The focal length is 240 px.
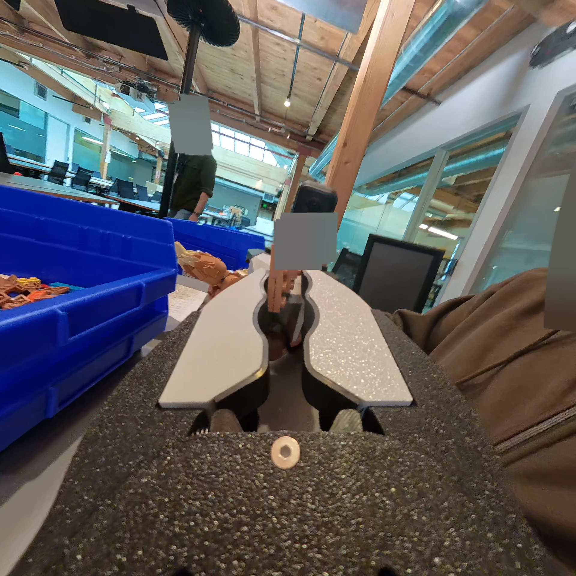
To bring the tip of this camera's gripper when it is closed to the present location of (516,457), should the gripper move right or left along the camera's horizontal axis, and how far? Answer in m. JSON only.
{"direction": "right", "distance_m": 0.187}

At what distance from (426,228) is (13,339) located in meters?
3.586

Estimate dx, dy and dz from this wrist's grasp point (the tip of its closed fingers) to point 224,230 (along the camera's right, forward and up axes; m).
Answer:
(-0.192, 0.591, 0.165)

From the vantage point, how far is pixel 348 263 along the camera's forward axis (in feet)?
5.712

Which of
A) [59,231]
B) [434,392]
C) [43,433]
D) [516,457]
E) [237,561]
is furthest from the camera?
[59,231]

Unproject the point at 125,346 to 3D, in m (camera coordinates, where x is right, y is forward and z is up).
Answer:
(-0.146, 0.218, -0.053)

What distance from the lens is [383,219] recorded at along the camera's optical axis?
371.2cm

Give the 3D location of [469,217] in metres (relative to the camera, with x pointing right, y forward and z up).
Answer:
(1.896, 2.531, 0.737)

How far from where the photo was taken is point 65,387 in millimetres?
162

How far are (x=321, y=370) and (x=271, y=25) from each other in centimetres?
465.9

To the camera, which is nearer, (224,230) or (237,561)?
(237,561)

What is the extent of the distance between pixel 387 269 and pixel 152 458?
0.894m

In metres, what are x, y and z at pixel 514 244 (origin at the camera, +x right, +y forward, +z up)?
(1.635, 1.748, 0.311)

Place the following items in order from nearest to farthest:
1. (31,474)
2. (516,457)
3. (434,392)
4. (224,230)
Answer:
1. (434,392)
2. (31,474)
3. (516,457)
4. (224,230)

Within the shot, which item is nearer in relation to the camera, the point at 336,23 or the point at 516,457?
the point at 516,457

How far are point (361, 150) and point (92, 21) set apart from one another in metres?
1.442

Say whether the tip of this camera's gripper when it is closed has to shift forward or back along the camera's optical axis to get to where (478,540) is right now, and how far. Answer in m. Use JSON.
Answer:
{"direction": "back", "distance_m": 0.105}

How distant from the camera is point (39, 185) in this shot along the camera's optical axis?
2068mm

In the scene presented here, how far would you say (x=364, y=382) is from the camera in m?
0.068

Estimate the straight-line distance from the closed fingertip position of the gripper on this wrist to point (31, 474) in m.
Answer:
0.195

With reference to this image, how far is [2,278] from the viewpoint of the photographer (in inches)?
9.55

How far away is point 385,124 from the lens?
4.371 metres

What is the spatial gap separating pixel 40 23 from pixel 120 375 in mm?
7596

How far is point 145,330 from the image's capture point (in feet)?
0.792

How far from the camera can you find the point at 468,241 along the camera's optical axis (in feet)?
6.641

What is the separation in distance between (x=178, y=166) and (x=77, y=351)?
2.532 metres

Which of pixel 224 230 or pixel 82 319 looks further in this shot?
pixel 224 230
